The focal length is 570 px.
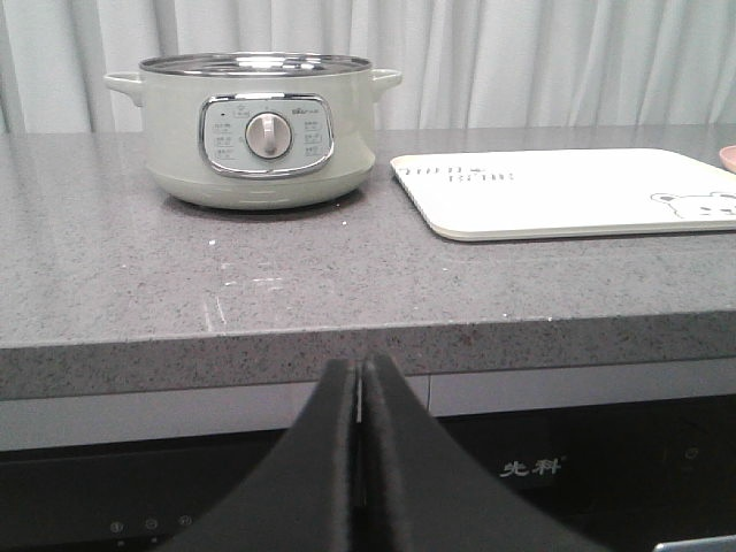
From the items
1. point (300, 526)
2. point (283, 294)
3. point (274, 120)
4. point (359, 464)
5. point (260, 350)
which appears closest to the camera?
point (300, 526)

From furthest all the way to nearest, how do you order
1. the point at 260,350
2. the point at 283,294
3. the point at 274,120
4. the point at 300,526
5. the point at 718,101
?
the point at 718,101
the point at 274,120
the point at 283,294
the point at 260,350
the point at 300,526

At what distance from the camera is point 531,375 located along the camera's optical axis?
0.408 m

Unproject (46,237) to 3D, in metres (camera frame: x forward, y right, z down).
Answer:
(0.508, -0.272, -0.012)

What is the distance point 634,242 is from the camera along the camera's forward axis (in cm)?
49.9

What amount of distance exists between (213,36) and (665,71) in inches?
29.71

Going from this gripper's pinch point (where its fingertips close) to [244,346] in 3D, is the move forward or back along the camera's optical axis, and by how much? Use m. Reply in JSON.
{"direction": "forward", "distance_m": 0.246}

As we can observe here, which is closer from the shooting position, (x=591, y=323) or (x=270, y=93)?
(x=591, y=323)

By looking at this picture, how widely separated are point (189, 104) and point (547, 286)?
13.30 inches

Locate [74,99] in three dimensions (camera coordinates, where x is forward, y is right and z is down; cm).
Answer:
(90.5, -44.1, -24.0)

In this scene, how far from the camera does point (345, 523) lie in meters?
0.065

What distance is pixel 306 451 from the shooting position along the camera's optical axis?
0.081 metres

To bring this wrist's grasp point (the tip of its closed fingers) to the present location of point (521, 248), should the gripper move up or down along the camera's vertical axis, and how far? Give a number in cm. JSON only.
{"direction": "up", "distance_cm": 3.2}

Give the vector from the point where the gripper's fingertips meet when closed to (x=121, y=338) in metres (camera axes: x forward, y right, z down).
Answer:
(0.236, -0.145, 0.024)

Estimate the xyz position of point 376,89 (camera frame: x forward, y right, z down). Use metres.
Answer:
(0.591, 0.024, -0.169)

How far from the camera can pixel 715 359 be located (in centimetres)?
41.9

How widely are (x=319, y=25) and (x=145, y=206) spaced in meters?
0.472

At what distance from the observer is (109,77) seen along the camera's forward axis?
1.828 ft

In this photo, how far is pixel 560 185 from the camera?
636 mm

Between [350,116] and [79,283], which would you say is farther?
[350,116]

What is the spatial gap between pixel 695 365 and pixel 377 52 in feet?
2.229

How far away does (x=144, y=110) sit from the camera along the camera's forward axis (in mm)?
551

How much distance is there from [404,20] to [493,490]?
3.073 feet

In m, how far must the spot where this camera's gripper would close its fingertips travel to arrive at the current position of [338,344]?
0.254

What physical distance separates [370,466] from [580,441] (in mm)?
399

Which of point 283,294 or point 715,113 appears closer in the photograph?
point 283,294

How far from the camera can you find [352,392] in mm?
101
